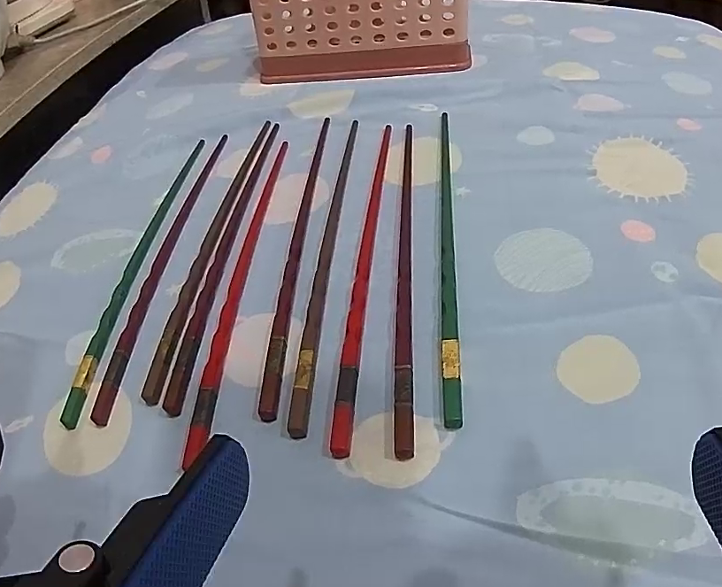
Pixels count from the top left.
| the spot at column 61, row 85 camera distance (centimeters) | 48.7 |
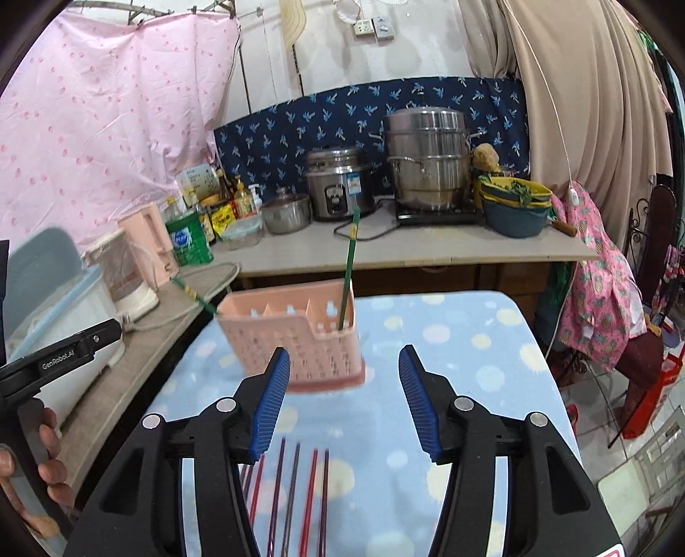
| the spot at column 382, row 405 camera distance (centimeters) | 33.5 |
